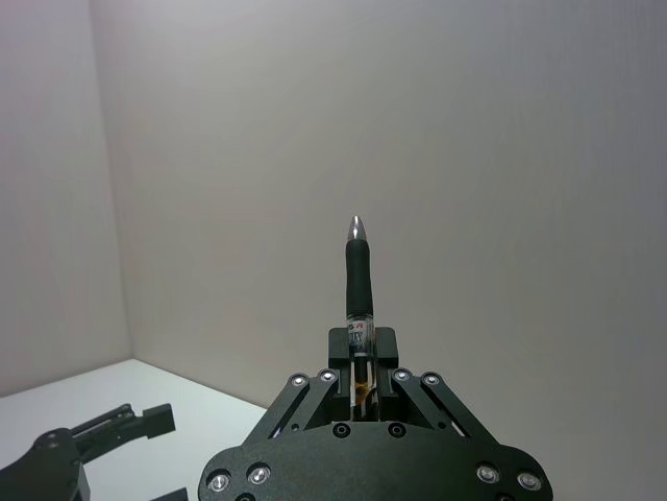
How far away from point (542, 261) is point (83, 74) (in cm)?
89.4

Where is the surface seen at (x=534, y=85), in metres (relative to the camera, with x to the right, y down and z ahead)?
(0.150, -0.125, 0.307)

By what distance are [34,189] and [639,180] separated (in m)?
0.90

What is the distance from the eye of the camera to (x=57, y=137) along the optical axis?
77.2 centimetres

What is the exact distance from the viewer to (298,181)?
484 mm

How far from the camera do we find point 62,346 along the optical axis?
0.79 m

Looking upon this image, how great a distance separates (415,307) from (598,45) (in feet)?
0.83

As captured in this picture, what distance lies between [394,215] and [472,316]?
0.393ft

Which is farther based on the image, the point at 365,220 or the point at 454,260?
the point at 365,220

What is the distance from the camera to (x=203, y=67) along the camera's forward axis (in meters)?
0.58

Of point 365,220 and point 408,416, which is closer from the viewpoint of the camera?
point 408,416

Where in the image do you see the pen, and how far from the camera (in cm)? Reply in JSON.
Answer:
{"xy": [360, 283], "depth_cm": 17.5}

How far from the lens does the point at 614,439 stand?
303 mm

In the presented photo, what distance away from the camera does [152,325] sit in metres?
0.79

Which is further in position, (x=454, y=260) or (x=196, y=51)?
(x=196, y=51)

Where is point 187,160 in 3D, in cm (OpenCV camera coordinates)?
(-23.2, -14.2, 64.0)

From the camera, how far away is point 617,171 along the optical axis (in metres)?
0.28

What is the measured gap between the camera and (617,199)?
282 mm
